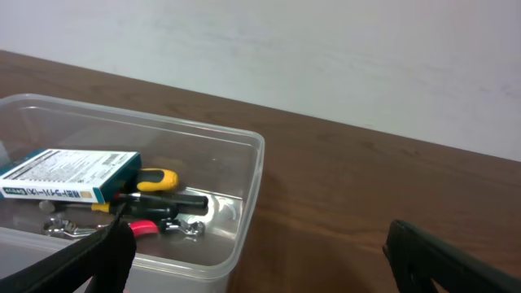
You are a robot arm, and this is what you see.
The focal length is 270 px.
State the lateral offset of the container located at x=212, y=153 with respect to the gripper tips. I need it in centimetres. Tell me briefly.
About 5.8 centimeters to the left, I think.
What's the range from the camera to the container (centimetres)? Tell me briefly.
I'd estimate 32.9 centimeters.
